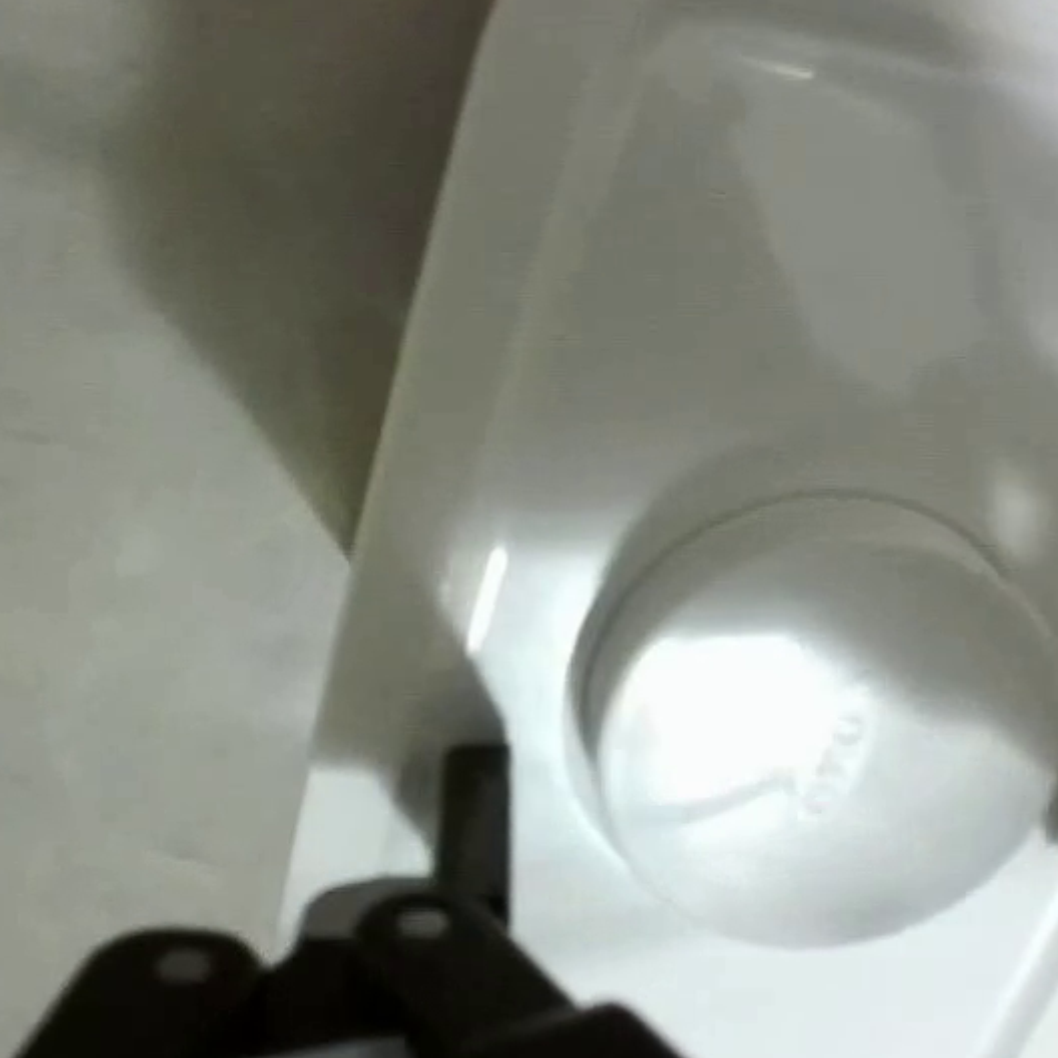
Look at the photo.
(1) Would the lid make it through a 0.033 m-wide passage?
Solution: No.
